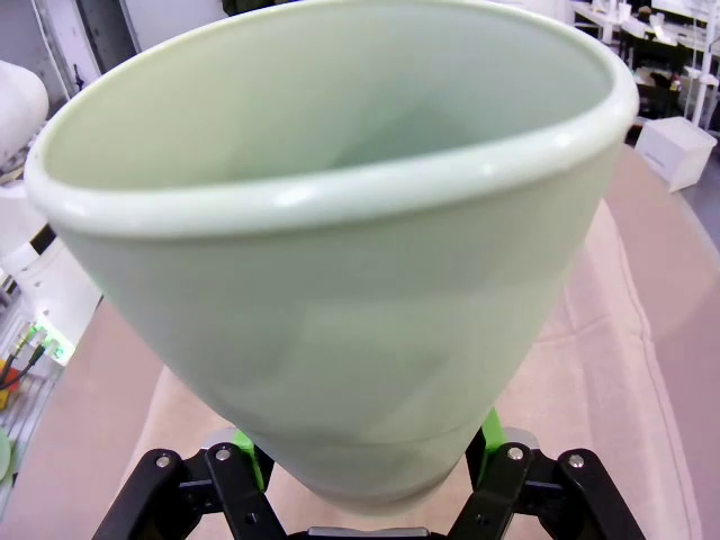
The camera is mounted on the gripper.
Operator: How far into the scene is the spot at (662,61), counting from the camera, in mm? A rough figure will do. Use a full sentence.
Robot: The distance between the lens and the spot at (662,61) is 1590 millimetres.
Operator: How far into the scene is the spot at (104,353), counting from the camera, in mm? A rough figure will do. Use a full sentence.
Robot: The distance between the lens and the spot at (104,353) is 298 millimetres.
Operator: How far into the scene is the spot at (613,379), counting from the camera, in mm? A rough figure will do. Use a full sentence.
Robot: The distance between the lens and the spot at (613,379) is 207 millimetres.
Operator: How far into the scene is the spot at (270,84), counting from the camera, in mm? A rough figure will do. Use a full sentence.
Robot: The distance between the lens and the spot at (270,84) is 106 millimetres.
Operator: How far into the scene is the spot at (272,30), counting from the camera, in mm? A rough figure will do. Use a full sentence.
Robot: The distance between the lens and the spot at (272,30) is 97 millimetres.
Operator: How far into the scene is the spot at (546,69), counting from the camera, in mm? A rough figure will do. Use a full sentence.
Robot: The distance between the lens and the spot at (546,69) is 74 millimetres.
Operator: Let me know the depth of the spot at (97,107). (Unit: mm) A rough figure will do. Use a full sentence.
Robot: The z-distance from the camera to the spot at (97,107) is 70 millimetres.
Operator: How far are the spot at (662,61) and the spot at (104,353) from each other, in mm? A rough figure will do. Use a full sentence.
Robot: The estimated distance from the spot at (104,353) to the spot at (662,61) is 2602 millimetres.
